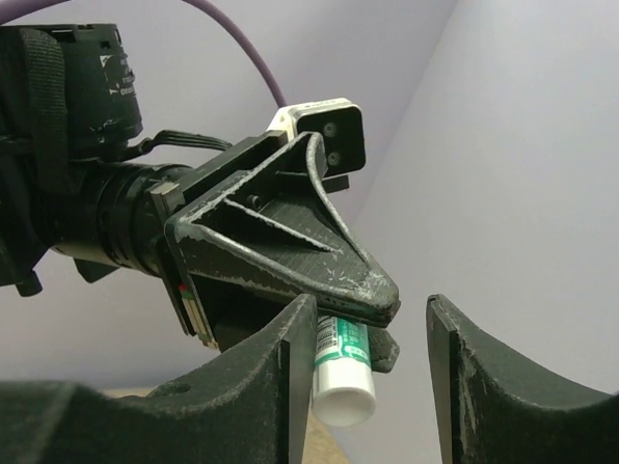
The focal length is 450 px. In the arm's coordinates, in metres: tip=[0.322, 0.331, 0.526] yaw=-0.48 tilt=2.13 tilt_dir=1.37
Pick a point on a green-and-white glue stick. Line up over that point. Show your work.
Green-and-white glue stick: at (344, 369)
Spot straight below the gripper: (371, 334)
Gap right in the picture ≈ -0.006 m
Gap up in the picture ≈ -0.014 m
Picture right, in the arm's axes = (cos(yaw), sin(yaw)) = (cos(-0.48), sin(-0.48)) = (0.887, -0.462)
Picture up, in the arm's axes = (-sin(yaw), cos(yaw)) = (0.462, 0.887)
Move = gap right * picture right + gap up * picture up = -0.006 * (0.887, -0.462) + (-0.014) * (0.462, 0.887) = (-0.012, -0.010) m
Target = tip + move = (0.322, 0.331) + (-0.012, -0.010) = (0.310, 0.321) m
Length of the move = sqrt((-0.012)^2 + (-0.010)^2) = 0.016 m
Already lined up (within 0.02 m)? 0.016 < 0.02, so yes
